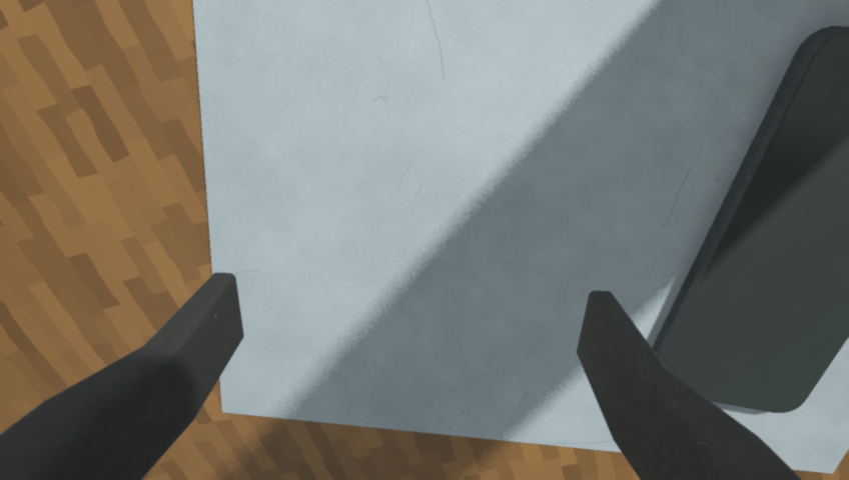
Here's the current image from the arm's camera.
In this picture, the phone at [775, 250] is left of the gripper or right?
Right.
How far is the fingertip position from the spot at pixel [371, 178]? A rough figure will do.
7 centimeters.
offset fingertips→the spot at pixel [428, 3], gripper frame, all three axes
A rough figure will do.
Right by 0 centimeters / up by 8 centimeters / forward by 7 centimeters.
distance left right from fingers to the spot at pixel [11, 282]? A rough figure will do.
Left by 17 centimeters.
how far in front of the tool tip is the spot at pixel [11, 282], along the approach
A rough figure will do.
7 centimeters.
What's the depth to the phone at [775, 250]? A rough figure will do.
18 centimeters.
